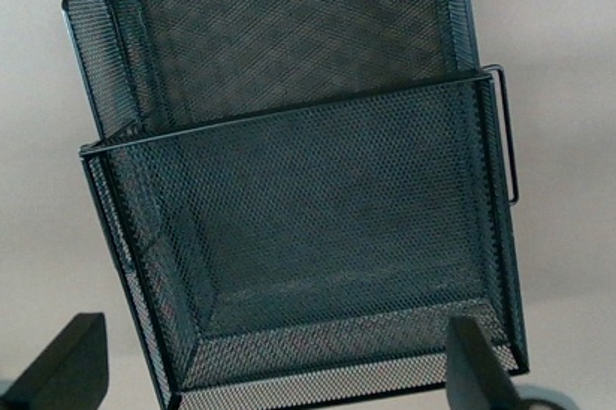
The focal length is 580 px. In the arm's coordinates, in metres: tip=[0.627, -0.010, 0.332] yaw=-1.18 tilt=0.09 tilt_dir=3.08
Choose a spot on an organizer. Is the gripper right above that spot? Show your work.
Organizer: at (298, 162)
Going straight down, the gripper lands at: (319, 113)
Offset right in the picture ≈ -0.018 m
Offset up in the picture ≈ -0.042 m
Picture right, in the arm's axes = (cos(yaw), sin(yaw)) = (cos(-1.18), sin(-1.18)) = (0.381, -0.925)
Picture up, in the arm's axes = (-sin(yaw), cos(yaw)) = (0.925, 0.381)
Move = offset right · picture right + offset up · picture up = -0.018 · (0.381, -0.925) + (-0.042) · (0.925, 0.381) = (-0.046, 0.001) m
Goal = tip + move = (0.627, -0.010) + (-0.046, 0.001) = (0.581, -0.009) m
Length of the move = √((-0.046)² + 0.001²) = 0.046 m
Lined up (within 0.02 m)? 0.046 ≥ 0.02, so no
